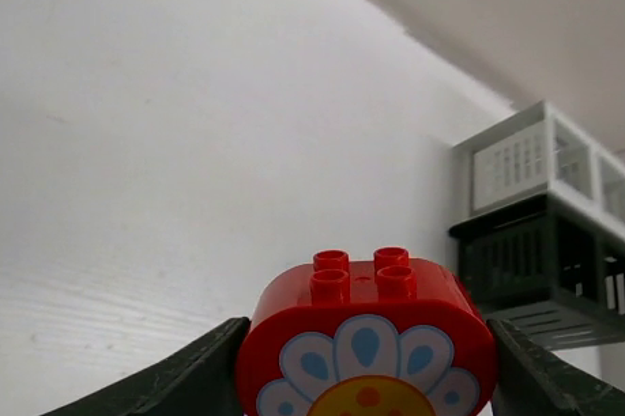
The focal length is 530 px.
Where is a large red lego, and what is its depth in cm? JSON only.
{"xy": [364, 352], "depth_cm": 12.1}
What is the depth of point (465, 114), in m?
0.674
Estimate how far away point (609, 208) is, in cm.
65.6
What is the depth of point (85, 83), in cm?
37.3
